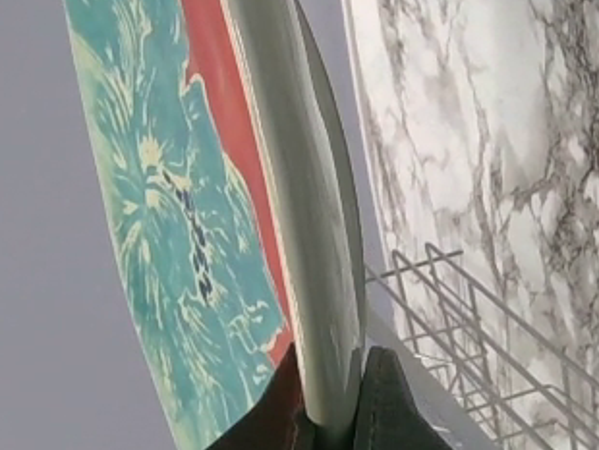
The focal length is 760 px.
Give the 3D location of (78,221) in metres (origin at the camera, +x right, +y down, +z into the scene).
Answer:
(-0.189, -0.002, 0.675)

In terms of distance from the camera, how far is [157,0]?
201mm

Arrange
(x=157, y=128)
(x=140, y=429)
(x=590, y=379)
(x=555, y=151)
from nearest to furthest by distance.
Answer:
(x=157, y=128), (x=555, y=151), (x=590, y=379), (x=140, y=429)

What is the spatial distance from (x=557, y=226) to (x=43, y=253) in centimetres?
44.2

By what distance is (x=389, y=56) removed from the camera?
1.966 feet

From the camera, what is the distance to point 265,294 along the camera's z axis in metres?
0.179

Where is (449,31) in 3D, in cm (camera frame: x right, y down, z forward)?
(9.9, -12.7, 49.5)

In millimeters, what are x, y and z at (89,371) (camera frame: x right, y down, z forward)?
(-196, 139, 728)

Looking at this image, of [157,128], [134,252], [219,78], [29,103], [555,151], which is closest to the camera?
[219,78]

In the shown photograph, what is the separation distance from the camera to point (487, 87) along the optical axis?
46.5 cm

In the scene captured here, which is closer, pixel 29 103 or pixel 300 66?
pixel 300 66

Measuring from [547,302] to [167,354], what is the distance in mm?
286

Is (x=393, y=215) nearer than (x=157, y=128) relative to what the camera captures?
No

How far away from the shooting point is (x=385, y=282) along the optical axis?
76.6cm

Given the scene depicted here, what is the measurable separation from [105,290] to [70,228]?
6.7 cm

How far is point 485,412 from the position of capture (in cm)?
61.5

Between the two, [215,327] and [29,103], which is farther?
[29,103]

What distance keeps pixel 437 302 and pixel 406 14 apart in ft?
0.794

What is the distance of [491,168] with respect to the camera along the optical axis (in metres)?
0.492

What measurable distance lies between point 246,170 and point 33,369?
603 mm

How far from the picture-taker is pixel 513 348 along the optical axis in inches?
21.06

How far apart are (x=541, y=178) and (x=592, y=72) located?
3.33 inches

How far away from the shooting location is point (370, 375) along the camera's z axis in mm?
119
